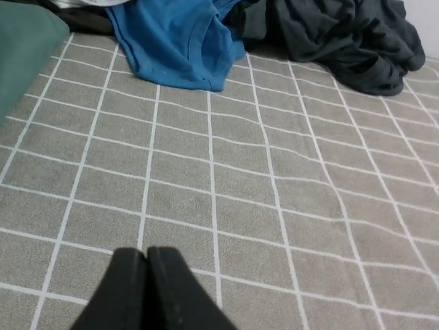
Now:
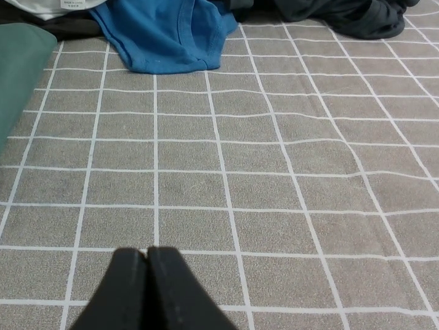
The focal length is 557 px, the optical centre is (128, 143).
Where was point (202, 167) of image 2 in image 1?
[192, 184]
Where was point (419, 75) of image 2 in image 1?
[410, 137]
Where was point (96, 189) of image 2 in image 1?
[86, 186]
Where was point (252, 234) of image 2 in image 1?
[233, 259]
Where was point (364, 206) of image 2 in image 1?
[343, 252]
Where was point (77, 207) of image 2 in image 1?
[65, 200]
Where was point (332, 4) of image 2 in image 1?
[338, 53]
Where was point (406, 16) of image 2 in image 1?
[405, 79]
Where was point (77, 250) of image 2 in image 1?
[59, 242]
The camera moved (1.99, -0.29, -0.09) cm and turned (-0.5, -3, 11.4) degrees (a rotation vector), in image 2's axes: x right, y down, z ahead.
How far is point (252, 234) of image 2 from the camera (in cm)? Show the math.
Match in image 1: (233, 259)
Lens distortion: small
Corrected for the turn = (233, 259) rotated by (0.5, 3, -11.4) degrees = (284, 229)
Disparity in x = 284 - 252 = 32 px
Pixels from centre = 284 - 128 = 156 px
Depth = (focal length * move right - pixels from centre * move ahead) / disparity = (557 * 1.99 - 156 * (-0.09)) / 32 = (1108.43 - (-14.04)) / 32 = 1122.47 / 32 = 35.1 cm
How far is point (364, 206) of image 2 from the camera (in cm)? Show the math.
Match in image 1: (343, 252)
Lens distortion: small
Corrected for the turn = (343, 252) rotated by (0.5, 3, -11.4) degrees = (394, 201)
Disparity in x = 394 - 364 = 30 px
Pixels from centre = 394 - 128 = 266 px
Depth = (focal length * move right - pixels from centre * move ahead) / disparity = (557 * 1.99 - 266 * (-0.09)) / 30 = (1108.43 - (-23.94)) / 30 = 1132.37 / 30 = 37.7 cm
